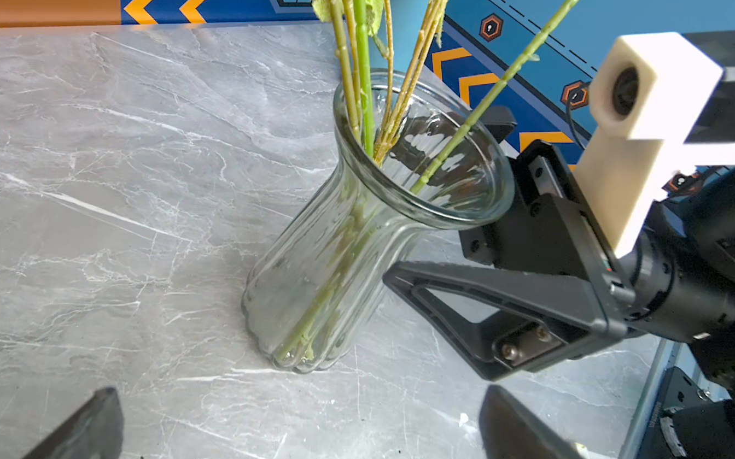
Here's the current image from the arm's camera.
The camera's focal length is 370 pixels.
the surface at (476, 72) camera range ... 794 millimeters.
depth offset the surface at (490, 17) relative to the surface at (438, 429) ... 392 millimeters.
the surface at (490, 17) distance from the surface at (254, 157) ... 583 millimeters.
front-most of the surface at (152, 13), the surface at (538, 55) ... The surface at (152, 13).
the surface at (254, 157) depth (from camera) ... 417 millimeters.
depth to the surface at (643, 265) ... 215 millimeters.
